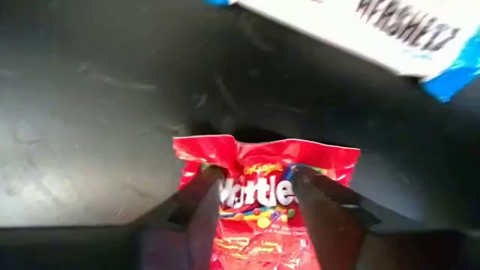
To reach the horizontal middle of the picture, the white-and-blue candy @ <360, 31> must slide left.
Left/right direction to push the red candy pack @ <262, 214> to the white-and-blue candy @ <360, 31>: right.
Sliding the red candy pack @ <262, 214> over to the white-and-blue candy @ <360, 31> would move it in the image in this vertical direction: up.
